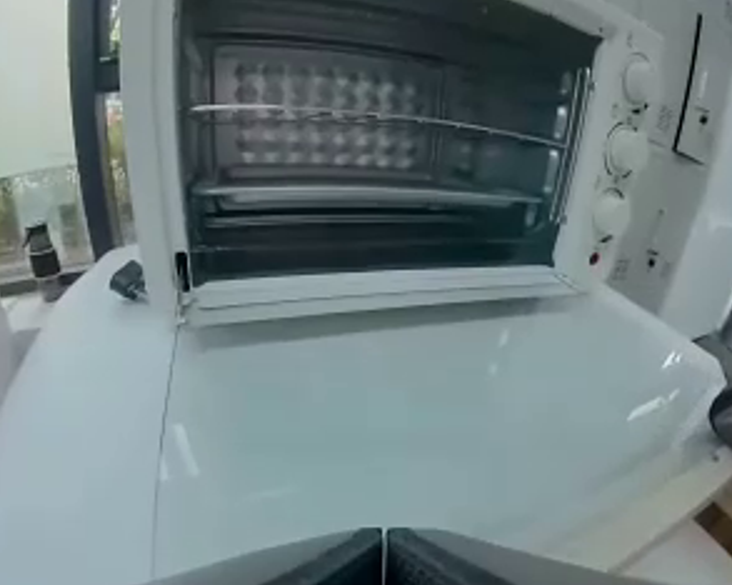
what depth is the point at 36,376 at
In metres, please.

approx. 0.205 metres

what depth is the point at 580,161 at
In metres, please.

approx. 0.302 metres

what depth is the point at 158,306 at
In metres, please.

approx. 0.227 metres

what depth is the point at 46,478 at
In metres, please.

approx. 0.136 metres

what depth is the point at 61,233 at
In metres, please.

approx. 1.165 metres

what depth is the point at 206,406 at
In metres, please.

approx. 0.200 metres

